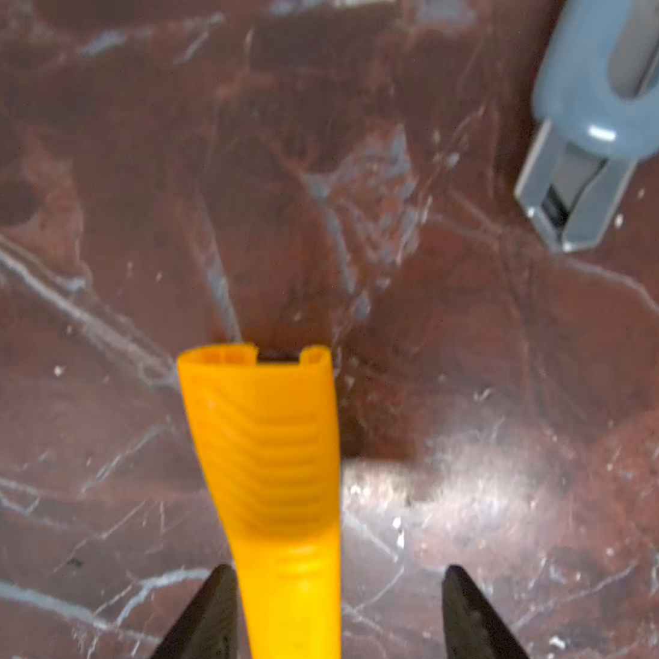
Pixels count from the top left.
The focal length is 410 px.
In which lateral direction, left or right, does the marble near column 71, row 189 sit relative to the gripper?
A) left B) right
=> A) left
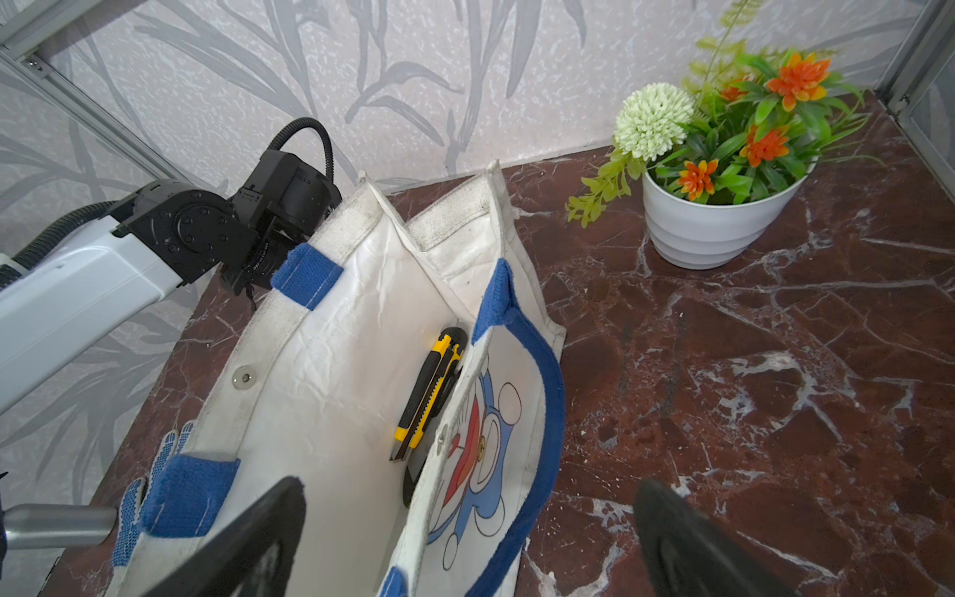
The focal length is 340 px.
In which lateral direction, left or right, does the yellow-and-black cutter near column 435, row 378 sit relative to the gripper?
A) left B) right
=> A) left
